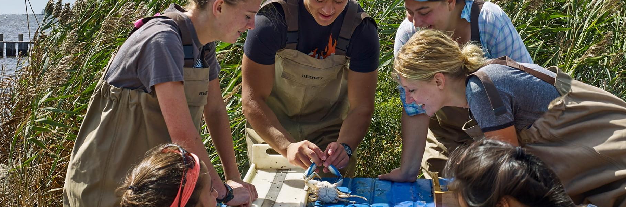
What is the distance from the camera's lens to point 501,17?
319cm

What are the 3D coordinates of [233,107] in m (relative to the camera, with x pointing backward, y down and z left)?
(-4.21, 0.02, 0.47)

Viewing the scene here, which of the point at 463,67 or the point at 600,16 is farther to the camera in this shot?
the point at 600,16

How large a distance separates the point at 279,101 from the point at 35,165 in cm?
139

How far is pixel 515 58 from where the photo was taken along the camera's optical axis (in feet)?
10.3

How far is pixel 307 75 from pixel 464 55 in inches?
44.0

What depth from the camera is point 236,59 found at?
4748 mm

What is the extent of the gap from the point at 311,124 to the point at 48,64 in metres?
2.12

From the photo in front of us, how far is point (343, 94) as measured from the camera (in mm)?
3717

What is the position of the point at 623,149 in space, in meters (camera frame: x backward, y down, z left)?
(-2.35, 0.14, -0.96)

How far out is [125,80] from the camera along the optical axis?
244 cm

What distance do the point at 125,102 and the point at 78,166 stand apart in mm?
291

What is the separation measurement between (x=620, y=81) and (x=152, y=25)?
2949mm

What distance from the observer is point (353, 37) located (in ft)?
11.3

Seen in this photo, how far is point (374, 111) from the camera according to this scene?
4.32 m

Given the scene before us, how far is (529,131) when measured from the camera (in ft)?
7.99

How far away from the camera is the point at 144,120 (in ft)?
8.20

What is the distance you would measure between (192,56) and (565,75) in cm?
130

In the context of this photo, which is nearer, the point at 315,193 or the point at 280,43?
the point at 315,193

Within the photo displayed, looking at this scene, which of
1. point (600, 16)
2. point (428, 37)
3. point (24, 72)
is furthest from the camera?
point (24, 72)

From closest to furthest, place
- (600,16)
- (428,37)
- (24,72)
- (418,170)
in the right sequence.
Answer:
1. (428,37)
2. (418,170)
3. (600,16)
4. (24,72)

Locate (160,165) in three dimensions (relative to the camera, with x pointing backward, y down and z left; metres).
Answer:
(-1.83, 0.16, 0.39)
